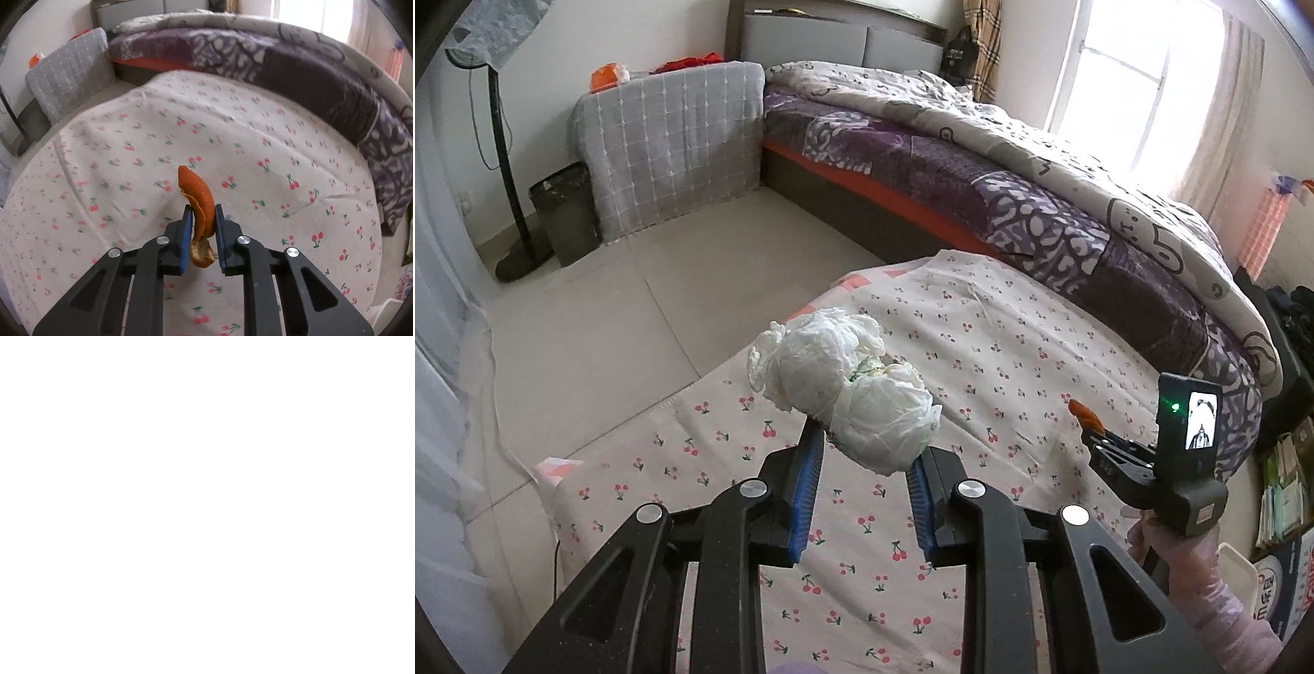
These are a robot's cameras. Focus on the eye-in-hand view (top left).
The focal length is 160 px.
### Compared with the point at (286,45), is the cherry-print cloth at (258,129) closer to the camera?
Yes

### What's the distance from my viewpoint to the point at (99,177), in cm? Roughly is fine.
Depth: 16 cm.

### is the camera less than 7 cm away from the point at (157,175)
No

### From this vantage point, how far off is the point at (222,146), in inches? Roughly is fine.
Looks like 7 in.

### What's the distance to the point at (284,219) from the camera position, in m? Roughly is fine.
Close to 0.13 m.

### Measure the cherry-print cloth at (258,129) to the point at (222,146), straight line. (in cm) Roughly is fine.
Approximately 6 cm.

